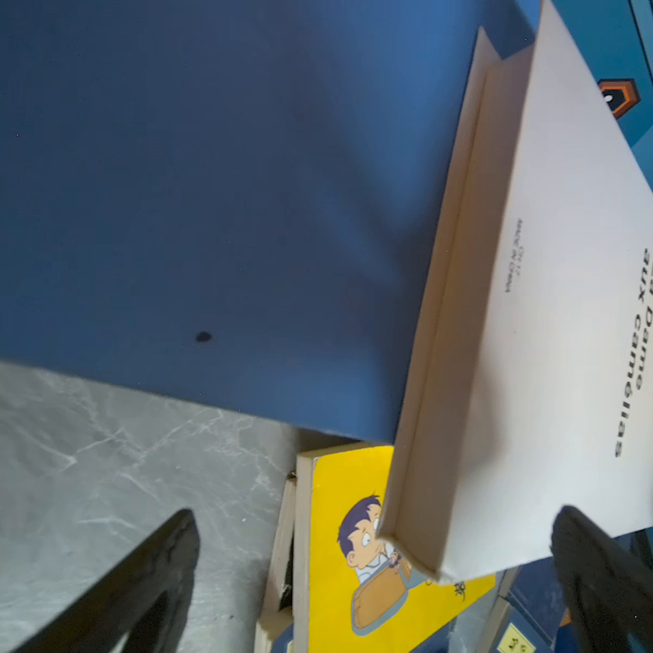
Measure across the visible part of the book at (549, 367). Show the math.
Physical span ≈ 17.1 cm
Opposite edges: (515, 565), (597, 89)
Span in the image = √((597 − 515)² + (565 − 89)²) = 483 px
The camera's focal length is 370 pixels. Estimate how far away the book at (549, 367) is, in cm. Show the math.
Distance = focal length × physical span ÷ span in the image = 370 × 17.1 ÷ 483 = 13.1 cm
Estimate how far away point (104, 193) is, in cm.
6.7
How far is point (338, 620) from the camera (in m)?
0.229
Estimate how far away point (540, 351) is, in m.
0.127
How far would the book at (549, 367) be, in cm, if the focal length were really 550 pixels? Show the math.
Distance = focal length × physical span ÷ span in the image = 550 × 17.1 ÷ 483 = 19.5 cm
